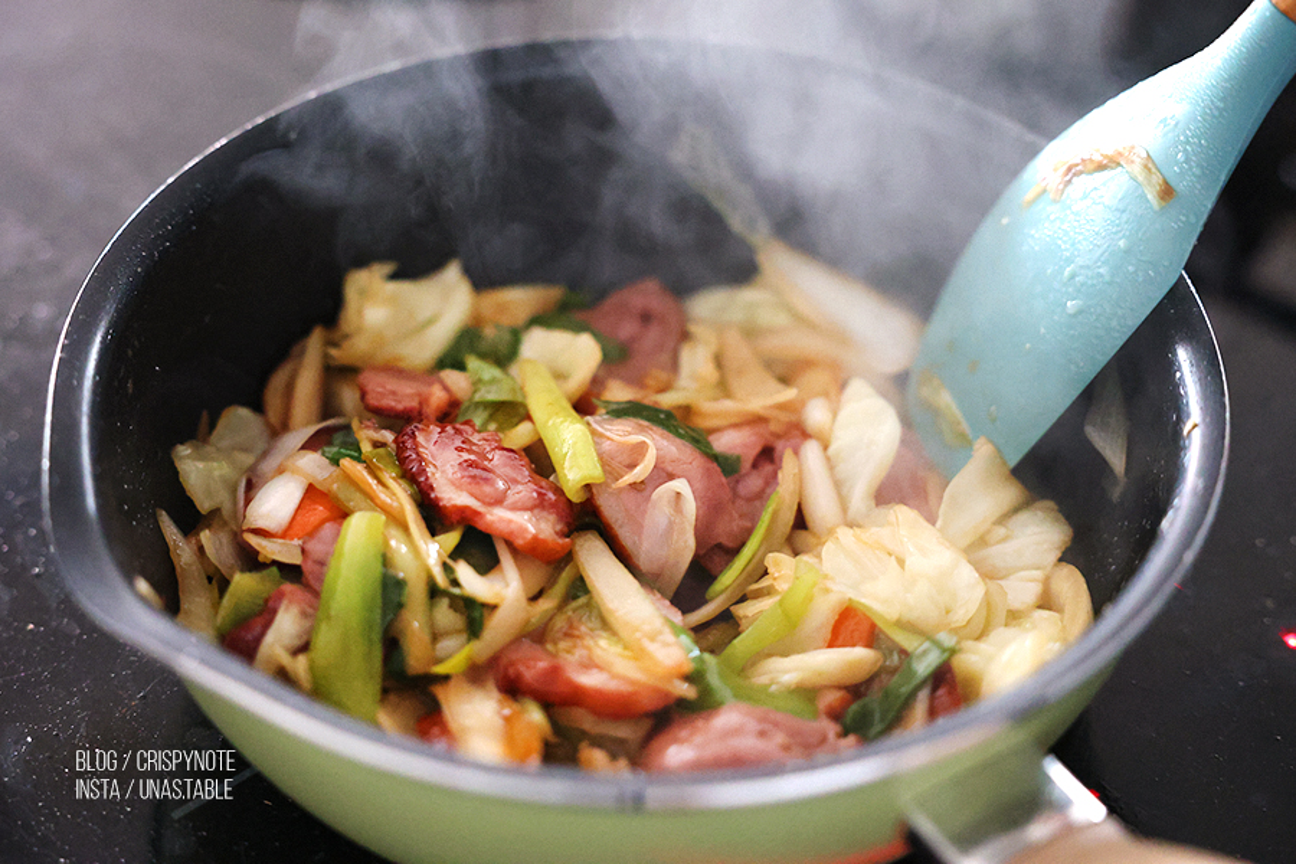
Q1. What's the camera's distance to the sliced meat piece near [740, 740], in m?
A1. Depth: 0.255 meters.

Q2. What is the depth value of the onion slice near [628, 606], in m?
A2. It's 0.286 meters away.

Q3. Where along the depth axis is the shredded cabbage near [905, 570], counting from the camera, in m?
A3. Maybe 0.296 meters.

